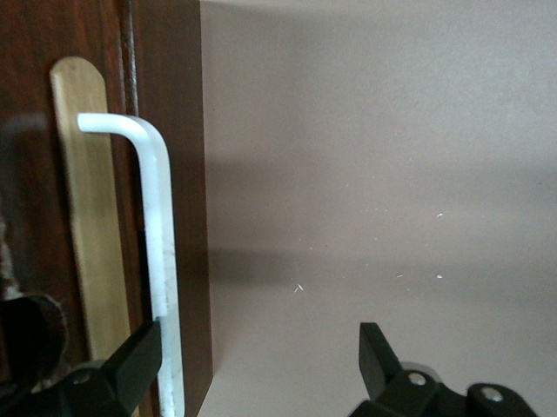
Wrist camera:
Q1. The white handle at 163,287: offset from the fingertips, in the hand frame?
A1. 4.1 cm left; 3.1 cm up; 1.6 cm back

